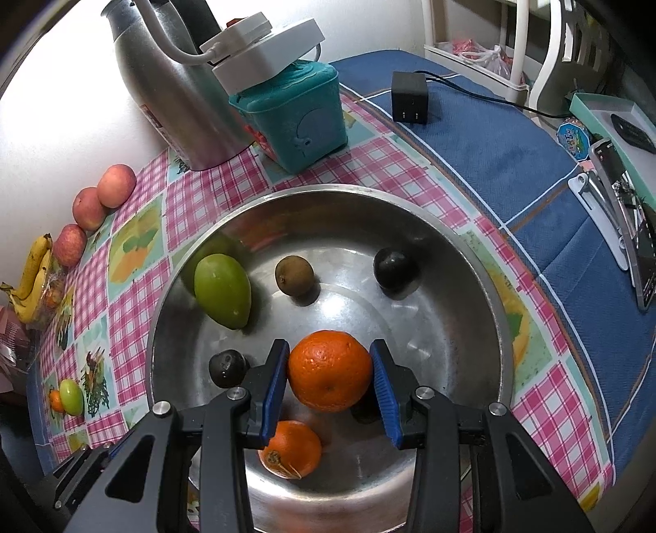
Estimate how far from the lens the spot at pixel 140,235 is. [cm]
24.3

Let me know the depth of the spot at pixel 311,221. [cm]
17.3

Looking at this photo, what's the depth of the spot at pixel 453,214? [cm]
16.9

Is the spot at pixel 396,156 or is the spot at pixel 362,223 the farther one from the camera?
spot at pixel 396,156

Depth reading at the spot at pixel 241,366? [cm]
14.8

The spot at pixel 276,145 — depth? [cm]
18.2

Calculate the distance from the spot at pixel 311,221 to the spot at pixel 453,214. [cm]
10.7

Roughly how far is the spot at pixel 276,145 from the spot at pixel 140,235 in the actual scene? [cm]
20.5

